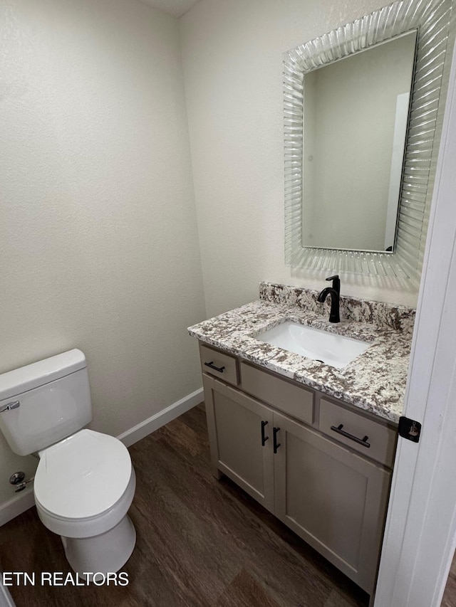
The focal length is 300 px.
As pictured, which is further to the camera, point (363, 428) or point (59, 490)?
point (59, 490)

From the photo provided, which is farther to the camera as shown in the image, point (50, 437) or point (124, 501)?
point (50, 437)

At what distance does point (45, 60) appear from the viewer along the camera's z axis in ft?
4.27

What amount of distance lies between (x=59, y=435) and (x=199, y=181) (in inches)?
63.2

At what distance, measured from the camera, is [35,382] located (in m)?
1.35

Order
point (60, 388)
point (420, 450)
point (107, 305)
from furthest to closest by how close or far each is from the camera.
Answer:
point (107, 305), point (60, 388), point (420, 450)

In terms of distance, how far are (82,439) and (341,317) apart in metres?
1.37

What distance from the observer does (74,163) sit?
145 centimetres

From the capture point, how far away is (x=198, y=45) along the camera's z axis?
162cm

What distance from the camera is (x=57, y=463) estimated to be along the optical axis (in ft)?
4.34

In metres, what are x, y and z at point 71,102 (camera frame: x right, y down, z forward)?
(-0.72, -0.93, 1.40)

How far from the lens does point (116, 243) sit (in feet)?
5.46

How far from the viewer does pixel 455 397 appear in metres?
0.62

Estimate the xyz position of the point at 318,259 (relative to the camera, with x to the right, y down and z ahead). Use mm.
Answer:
(434, -213, 1455)

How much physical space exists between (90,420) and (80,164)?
1.30m

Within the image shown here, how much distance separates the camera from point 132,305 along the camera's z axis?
180 cm

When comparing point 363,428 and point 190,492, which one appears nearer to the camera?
point 363,428

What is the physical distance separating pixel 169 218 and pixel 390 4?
4.36ft

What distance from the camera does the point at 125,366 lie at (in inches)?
72.4

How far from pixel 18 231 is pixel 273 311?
125cm

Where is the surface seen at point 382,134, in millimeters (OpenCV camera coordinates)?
(587, -642, 1144)

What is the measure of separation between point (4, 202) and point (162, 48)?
3.89 ft

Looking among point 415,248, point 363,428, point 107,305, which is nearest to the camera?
point 363,428
